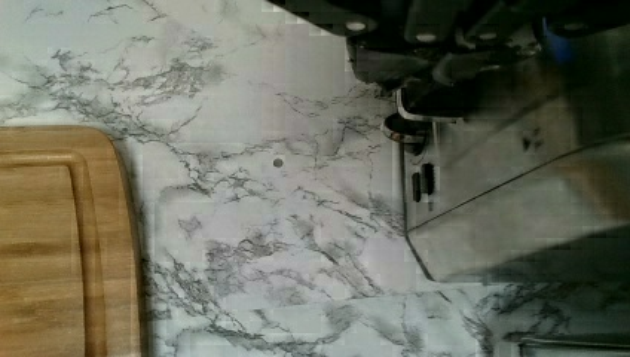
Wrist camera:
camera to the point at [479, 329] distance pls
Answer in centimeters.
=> roughly 27.4 cm
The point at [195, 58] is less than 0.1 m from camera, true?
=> no
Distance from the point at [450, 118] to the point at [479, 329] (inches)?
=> roughly 5.6 in
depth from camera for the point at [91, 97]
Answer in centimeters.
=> roughly 28.3 cm
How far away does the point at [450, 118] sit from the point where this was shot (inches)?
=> roughly 8.1 in
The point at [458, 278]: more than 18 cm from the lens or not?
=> yes
